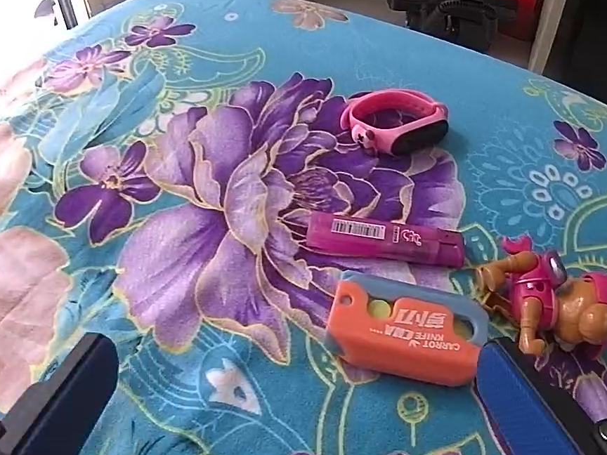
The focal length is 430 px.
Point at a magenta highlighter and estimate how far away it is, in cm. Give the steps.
Location: (346, 236)
Edges: (307, 230), (464, 252)
Apparent size = sqrt((464 - 307)**2 + (252 - 230)**2) = 159 px
Actual size ~ 8.1 cm
Distance = focal length * actual size / apparent size = 430 * 8.1 / 159 = 21.9 cm
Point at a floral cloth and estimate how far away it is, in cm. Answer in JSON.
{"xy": [135, 192], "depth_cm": 24.3}
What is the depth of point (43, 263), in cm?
21.2
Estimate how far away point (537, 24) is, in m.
1.087
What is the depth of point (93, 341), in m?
0.101
